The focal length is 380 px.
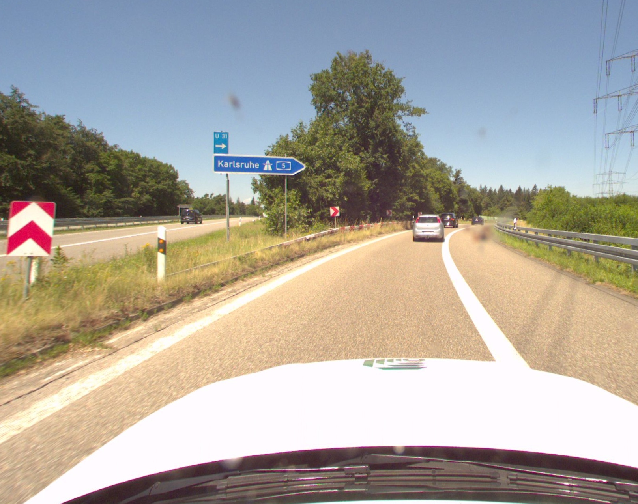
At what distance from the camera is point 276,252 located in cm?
1173

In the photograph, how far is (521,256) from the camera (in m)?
12.4

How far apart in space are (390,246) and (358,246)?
4.55 feet

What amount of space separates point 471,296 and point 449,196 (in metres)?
73.9

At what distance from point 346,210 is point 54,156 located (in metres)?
73.5

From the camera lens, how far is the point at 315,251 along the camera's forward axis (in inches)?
558

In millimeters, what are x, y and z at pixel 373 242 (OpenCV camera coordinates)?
(2781, -478, 18628)

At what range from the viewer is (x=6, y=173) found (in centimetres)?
6328

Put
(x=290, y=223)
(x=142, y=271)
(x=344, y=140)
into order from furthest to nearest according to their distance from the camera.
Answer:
1. (x=344, y=140)
2. (x=290, y=223)
3. (x=142, y=271)

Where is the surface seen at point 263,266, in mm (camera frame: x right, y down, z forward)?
(-1301, 323, 10147)

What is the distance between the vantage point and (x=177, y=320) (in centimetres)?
580

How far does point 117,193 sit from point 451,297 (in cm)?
9331

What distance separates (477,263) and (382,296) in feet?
17.6

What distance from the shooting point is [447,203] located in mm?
75682

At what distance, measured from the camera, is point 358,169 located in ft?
87.6

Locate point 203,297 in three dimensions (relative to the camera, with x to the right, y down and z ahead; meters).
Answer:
(-1.90, 0.75, 7.20)

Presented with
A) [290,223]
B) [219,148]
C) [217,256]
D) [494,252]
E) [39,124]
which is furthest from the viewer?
[39,124]

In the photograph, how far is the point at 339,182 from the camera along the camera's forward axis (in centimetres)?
2522

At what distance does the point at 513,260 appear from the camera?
37.0ft

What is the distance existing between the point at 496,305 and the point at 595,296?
6.75 feet

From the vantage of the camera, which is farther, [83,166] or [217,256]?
[83,166]

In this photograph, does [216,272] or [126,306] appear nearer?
[126,306]

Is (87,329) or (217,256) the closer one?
(87,329)
